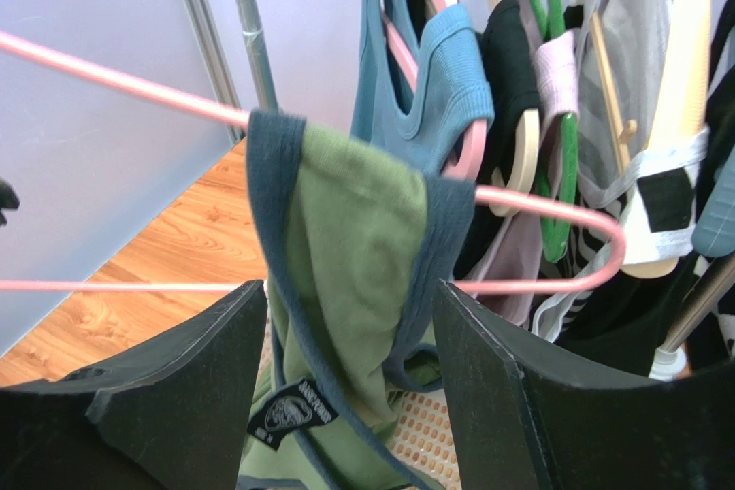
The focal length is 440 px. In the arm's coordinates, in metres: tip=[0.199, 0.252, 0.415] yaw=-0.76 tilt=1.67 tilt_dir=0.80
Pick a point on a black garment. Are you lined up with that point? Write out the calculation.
Black garment: pixel (510, 77)
Where the gripper would land if lowered vertically: below the picture
Error right in the picture ≈ 0.086 m
Error up in the picture ≈ 0.131 m
Picture right, in the arm's axes = (cos(yaw), sin(yaw)) = (cos(-0.76), sin(-0.76)) = (0.725, -0.689)
Picture up, in the arm's axes = (-sin(yaw), cos(yaw)) = (0.689, 0.725)
Move = error right × picture right + error up × picture up = 0.086 × (0.725, -0.689) + 0.131 × (0.689, 0.725) = (0.153, 0.036) m
Target = tip + move = (0.199, 0.252) + (0.153, 0.036) = (0.352, 0.288) m
Distance to move = √(0.153² + 0.036²) = 0.157 m
Lined up (within 0.02 m)? 0.157 ≥ 0.02, so no
